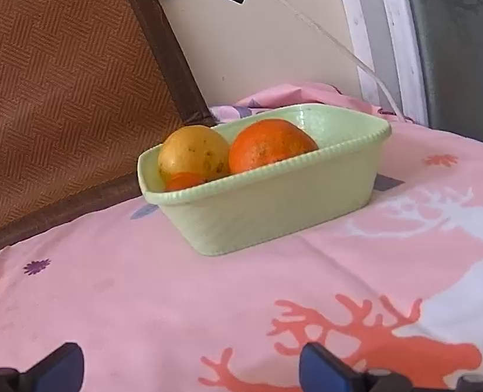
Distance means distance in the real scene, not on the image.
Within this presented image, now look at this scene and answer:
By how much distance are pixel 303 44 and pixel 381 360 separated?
516 mm

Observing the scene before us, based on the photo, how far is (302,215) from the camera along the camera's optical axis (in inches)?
11.15

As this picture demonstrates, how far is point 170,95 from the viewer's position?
531 mm

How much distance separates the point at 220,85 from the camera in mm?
576

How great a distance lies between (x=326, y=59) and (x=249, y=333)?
19.85 inches

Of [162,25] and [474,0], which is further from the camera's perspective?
[162,25]

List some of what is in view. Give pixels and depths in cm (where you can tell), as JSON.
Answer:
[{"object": "pale green basket", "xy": [276, 217], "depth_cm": 27.8}, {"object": "brown woven mat", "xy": [30, 94], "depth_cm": 47.9}, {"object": "white cable", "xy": [287, 1]}, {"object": "yellow fruit", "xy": [194, 152], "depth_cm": 35.0}]

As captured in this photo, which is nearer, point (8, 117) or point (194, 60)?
point (8, 117)

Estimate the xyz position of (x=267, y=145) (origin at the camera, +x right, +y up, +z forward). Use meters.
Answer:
(0.016, 0.031, 0.270)

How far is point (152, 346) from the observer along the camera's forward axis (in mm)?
211

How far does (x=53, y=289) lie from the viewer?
29.4cm

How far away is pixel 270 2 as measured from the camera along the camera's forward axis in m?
0.57

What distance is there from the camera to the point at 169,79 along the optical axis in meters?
0.53

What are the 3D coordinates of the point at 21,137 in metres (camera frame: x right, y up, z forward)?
(-0.266, 0.078, 0.488)

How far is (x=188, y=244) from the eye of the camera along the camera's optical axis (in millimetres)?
313

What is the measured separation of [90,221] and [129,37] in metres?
0.23

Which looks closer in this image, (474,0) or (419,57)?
(474,0)

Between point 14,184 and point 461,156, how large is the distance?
19.76 inches
